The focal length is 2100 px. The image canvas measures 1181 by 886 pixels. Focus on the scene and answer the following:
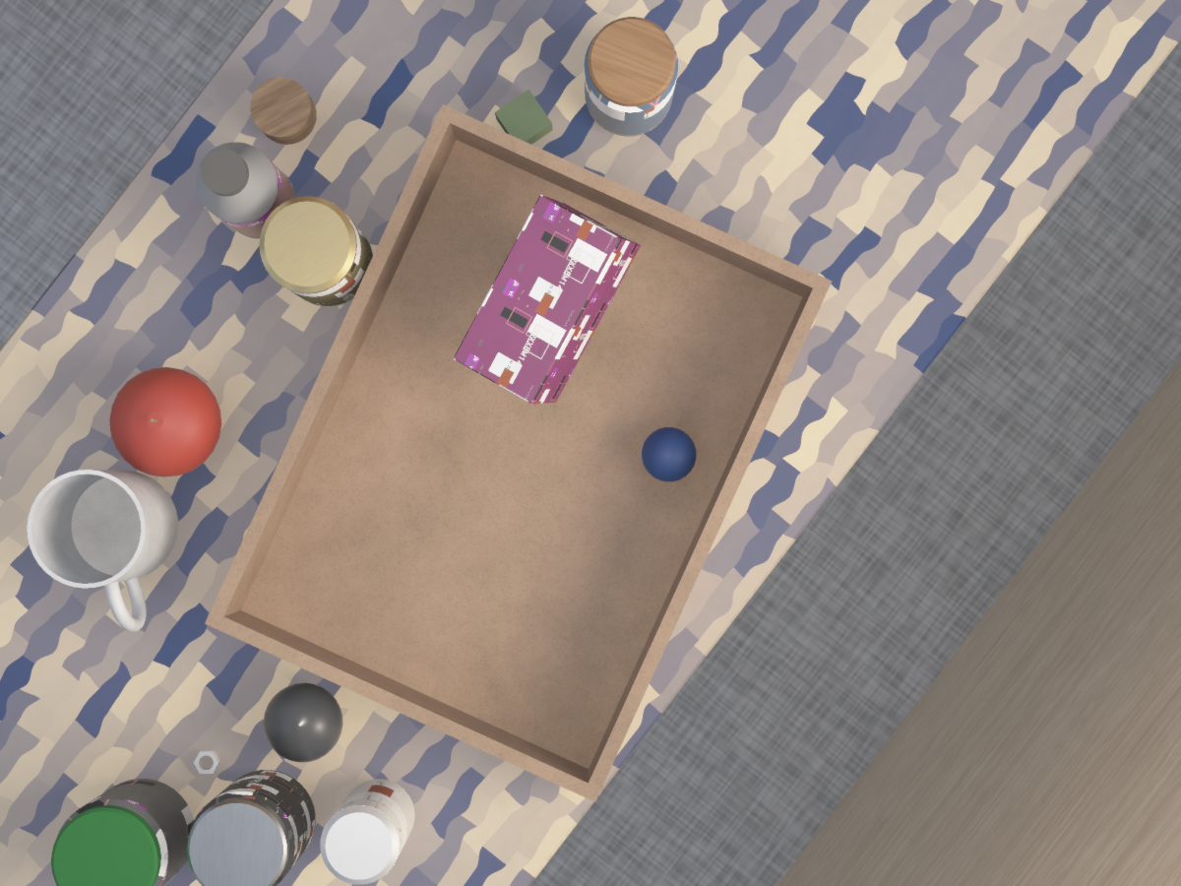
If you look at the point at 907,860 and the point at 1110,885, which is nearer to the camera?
the point at 1110,885

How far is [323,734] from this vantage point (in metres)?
1.49

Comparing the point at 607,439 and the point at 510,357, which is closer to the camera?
the point at 510,357

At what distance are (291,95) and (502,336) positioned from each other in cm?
25.6

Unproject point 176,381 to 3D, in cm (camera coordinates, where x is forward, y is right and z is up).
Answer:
(148.3, -29.3, 4.3)

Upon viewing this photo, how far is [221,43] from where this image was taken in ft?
8.12

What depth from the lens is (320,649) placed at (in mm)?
1523

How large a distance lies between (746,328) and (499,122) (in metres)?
0.24

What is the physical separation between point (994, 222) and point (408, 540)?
490mm

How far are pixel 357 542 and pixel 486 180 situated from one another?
283mm

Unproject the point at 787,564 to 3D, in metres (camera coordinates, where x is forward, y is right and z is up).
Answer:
(2.463, 0.232, -0.143)

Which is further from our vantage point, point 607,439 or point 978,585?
point 978,585

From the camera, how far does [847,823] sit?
7.698 feet

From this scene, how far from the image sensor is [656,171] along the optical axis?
5.073 feet

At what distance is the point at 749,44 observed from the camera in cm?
154.8

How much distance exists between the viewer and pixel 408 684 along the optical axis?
153.7cm

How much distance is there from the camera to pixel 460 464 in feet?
5.05

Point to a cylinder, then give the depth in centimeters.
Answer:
(282, 110), 151.4 centimeters
